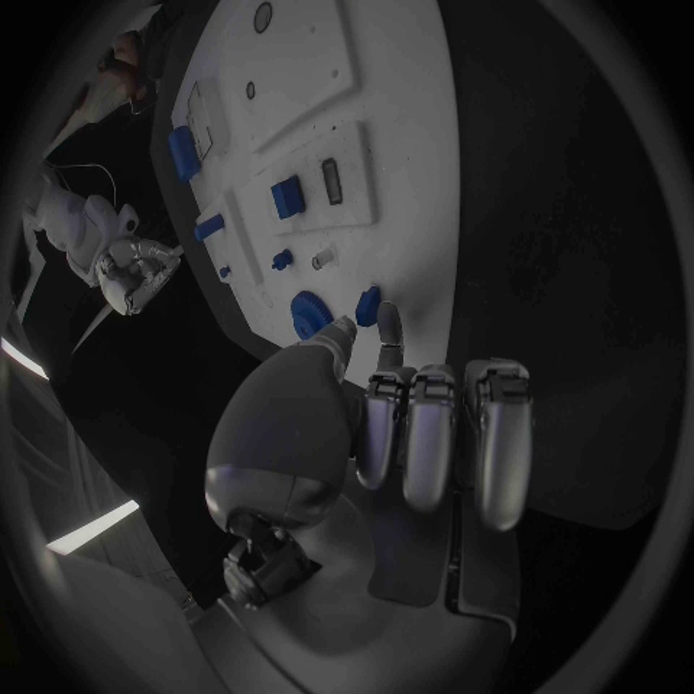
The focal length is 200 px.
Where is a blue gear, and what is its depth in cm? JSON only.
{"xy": [310, 314], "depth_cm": 20.1}
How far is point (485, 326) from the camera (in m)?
0.12
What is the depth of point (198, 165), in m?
0.18
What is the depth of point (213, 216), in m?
0.21
